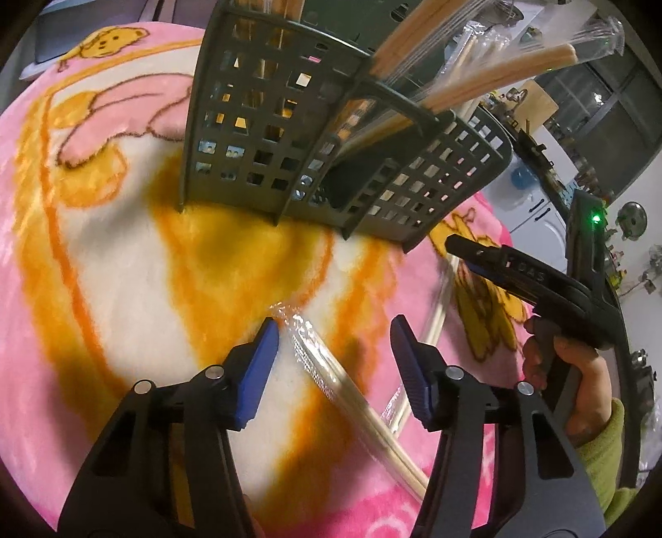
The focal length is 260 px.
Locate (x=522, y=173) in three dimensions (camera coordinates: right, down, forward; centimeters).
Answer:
(108.6, -51.1, 107.4)

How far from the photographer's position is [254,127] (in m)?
0.098

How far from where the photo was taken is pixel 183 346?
0.093 meters

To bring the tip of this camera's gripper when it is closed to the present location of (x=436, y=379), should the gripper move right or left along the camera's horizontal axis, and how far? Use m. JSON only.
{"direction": "right", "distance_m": 0.036}

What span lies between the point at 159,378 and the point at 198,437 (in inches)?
1.94

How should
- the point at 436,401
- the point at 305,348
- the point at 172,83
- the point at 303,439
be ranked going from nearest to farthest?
1. the point at 436,401
2. the point at 303,439
3. the point at 305,348
4. the point at 172,83

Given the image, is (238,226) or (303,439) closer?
(303,439)

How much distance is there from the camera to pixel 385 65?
0.078 meters

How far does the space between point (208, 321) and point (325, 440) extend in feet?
0.258

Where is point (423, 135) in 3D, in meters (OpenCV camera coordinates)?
(0.047, -0.065, 0.112)

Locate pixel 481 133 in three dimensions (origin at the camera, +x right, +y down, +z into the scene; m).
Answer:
(0.109, -0.094, 0.143)

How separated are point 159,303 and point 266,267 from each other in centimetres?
6.0

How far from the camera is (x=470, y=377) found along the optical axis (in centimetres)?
7.1

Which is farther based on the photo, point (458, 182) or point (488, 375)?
point (488, 375)

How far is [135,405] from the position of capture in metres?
0.051

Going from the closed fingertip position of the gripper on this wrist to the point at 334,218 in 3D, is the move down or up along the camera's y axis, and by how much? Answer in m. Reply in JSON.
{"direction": "up", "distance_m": 0.064}

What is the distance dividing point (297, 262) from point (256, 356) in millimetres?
69

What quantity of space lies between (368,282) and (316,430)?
0.097 metres

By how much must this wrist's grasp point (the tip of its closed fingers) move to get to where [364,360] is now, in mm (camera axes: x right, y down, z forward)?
(19, 19, 4)

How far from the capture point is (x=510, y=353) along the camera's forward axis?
0.219m

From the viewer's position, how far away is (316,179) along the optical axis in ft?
0.432

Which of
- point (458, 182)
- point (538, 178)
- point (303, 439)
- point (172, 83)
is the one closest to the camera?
point (303, 439)

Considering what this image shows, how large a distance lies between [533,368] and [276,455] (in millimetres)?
219

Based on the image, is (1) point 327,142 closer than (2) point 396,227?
Yes

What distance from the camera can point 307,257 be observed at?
0.150 meters

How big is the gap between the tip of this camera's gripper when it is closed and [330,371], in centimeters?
2.2

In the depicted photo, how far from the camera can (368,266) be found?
0.172m
